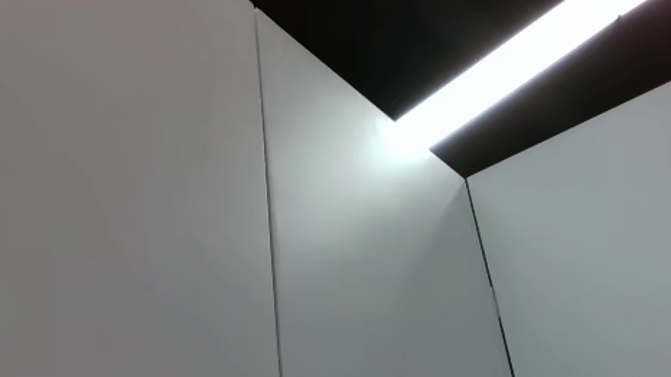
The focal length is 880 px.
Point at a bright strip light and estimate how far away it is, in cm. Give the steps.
Position in the image: (546, 35)
Edge pixels: (535, 21), (560, 58)
Size in pixels = √((560 - 535)² + (58 - 21)²) = 45 px
Actual size ≈ 12.6 cm
Distance = focal length · actual size / size in pixels = 880 · 12.6 / 45 = 246.4 cm
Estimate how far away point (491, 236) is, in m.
1.162
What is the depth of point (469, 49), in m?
3.086
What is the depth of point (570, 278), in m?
1.052
